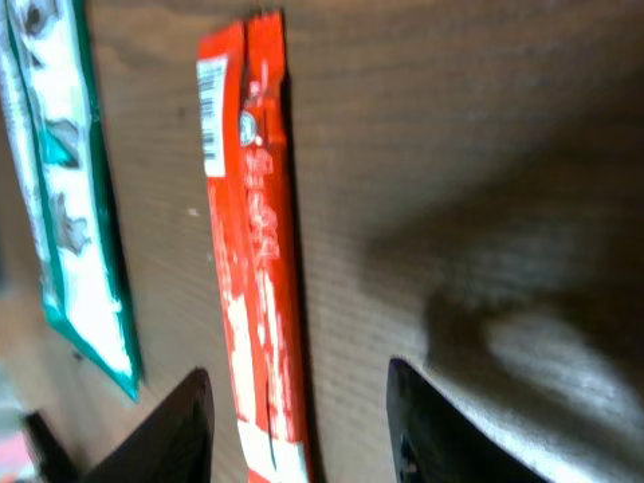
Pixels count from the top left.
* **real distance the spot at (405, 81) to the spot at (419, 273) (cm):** 4
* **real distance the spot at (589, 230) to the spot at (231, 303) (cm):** 10
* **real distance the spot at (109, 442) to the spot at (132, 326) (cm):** 16
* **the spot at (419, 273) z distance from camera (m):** 0.10
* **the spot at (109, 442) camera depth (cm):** 32
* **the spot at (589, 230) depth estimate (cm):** 8
